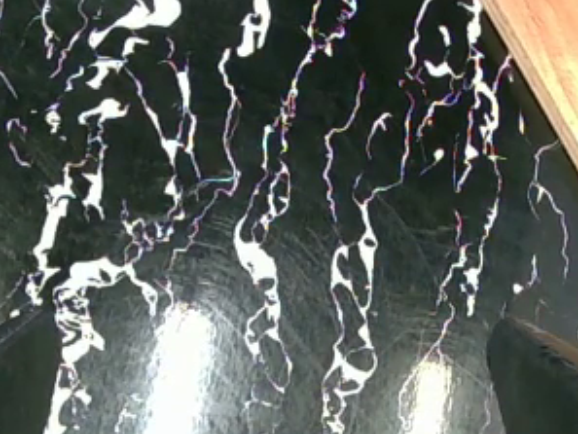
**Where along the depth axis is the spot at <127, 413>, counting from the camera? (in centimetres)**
I'd estimate 35.7 centimetres.

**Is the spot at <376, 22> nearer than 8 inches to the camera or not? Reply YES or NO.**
NO

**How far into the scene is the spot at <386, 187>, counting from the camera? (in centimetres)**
Approximately 41.3 centimetres.

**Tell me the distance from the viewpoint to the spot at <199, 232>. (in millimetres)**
That's 376 millimetres.

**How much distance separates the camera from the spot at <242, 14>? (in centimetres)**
Around 39.2 centimetres.

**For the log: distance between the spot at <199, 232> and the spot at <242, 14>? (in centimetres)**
approx 11.4 centimetres

